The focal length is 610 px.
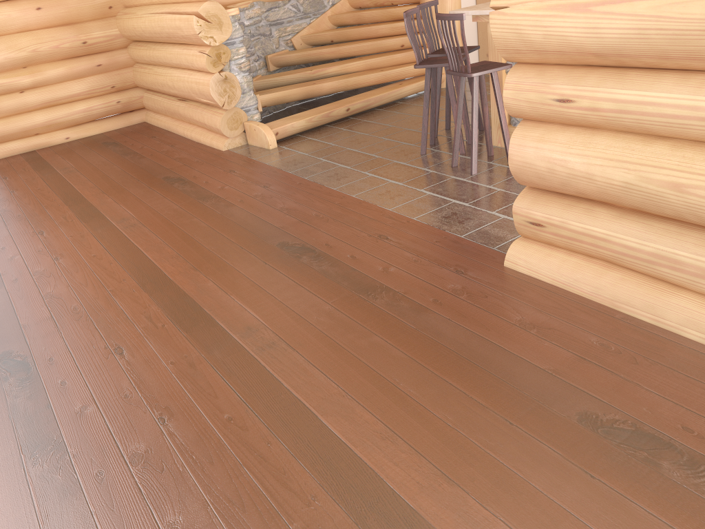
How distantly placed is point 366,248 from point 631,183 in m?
1.87

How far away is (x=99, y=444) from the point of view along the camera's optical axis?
282 cm

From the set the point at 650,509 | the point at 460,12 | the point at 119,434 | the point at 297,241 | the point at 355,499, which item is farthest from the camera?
the point at 460,12

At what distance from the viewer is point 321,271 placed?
4065mm

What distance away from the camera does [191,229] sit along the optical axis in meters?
5.12

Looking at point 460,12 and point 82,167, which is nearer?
point 460,12

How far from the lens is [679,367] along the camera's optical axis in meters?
2.72

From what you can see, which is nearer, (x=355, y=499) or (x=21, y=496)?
(x=355, y=499)

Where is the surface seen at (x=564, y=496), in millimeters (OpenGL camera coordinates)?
(761, -833, -2196)

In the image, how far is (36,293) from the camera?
4418 mm

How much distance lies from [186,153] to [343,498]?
589 centimetres

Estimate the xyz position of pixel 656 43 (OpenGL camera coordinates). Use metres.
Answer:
(1.28, 0.93, -2.58)

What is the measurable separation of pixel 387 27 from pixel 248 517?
297 inches

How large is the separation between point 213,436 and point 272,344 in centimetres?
72

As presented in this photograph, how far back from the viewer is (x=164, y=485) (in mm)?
2526

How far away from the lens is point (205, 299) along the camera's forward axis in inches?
155

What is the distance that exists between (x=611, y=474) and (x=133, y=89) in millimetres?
9108

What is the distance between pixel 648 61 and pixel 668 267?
3.17ft

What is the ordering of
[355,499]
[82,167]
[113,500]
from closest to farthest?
[355,499] → [113,500] → [82,167]

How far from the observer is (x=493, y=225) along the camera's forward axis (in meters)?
4.32

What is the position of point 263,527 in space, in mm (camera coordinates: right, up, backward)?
(-330, -976, -2262)

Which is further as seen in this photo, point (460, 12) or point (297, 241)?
point (460, 12)

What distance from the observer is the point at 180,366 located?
330 cm
